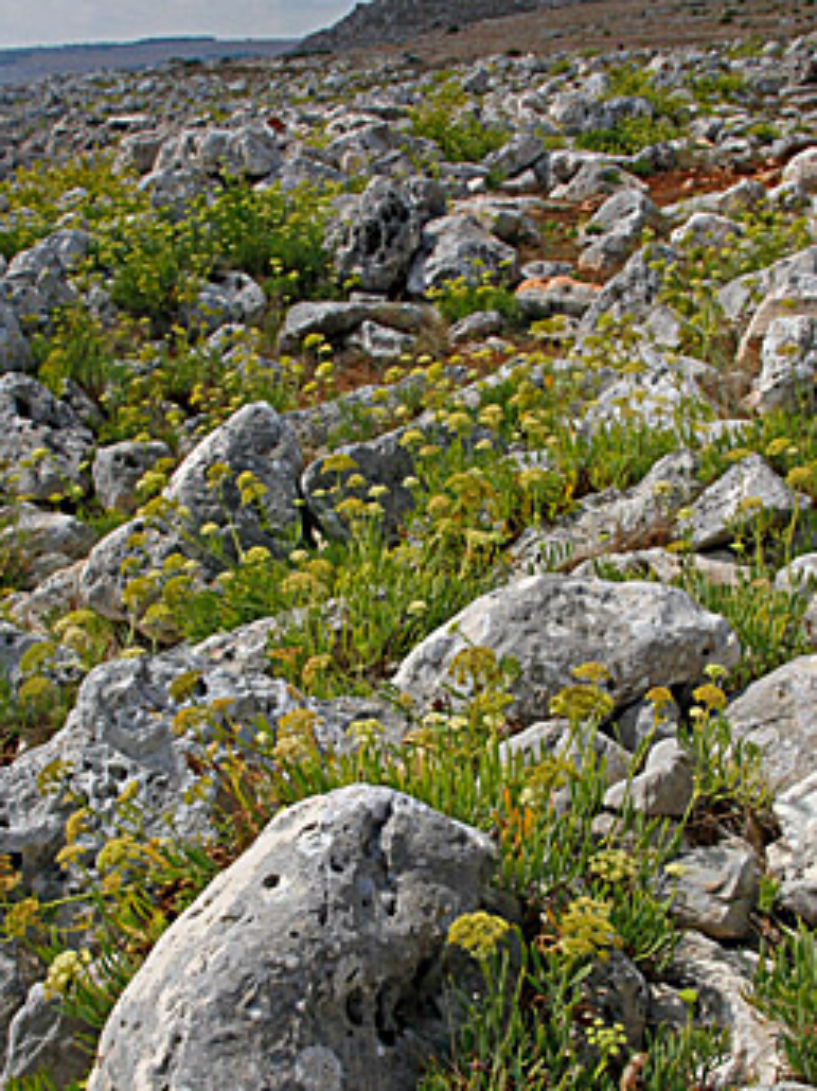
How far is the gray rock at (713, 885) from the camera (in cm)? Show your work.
Opposite edges: (733, 839), (733, 943)
True size ≈ 31.3 cm
Apparent size = 943 - 839 = 104 px
Focal length ≈ 1180 px
Depth = focal length · true size / apparent size = 1180 · 31.3 / 104 = 355.1 cm
